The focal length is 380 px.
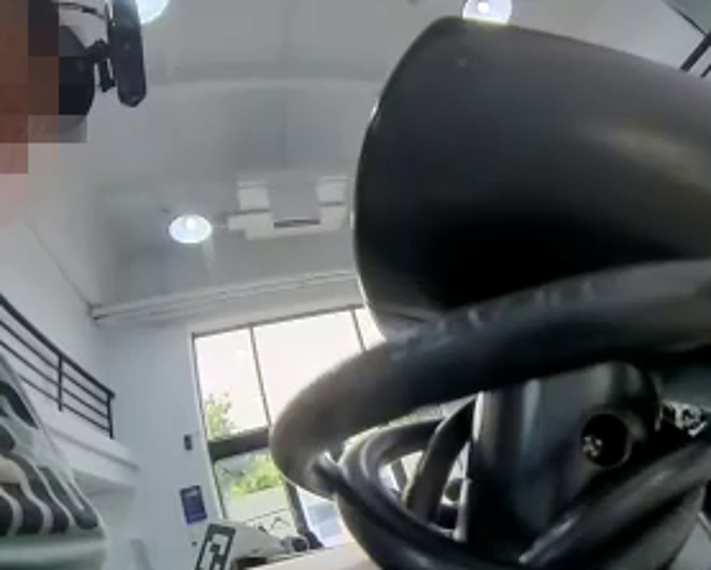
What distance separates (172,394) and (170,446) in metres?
0.740

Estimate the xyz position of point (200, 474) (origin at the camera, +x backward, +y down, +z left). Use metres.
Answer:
(-5.189, 2.477, 2.282)

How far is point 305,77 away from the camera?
466.9cm

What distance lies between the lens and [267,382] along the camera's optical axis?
6.122m

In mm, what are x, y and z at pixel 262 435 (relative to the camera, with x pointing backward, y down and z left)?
(-5684, 2145, 1463)

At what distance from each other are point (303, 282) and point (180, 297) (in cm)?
186.8

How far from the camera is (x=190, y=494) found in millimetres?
5031

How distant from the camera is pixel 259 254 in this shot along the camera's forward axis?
253.08 inches

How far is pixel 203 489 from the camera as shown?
16.661 feet

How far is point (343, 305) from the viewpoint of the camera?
22.122ft

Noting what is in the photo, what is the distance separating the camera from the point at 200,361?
6215 millimetres

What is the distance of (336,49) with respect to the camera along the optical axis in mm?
4437

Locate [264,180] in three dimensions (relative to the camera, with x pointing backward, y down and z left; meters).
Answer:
(-5.327, -1.354, 1.206)

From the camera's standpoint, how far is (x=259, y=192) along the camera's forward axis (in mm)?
5429

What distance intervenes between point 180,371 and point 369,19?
5.275 m
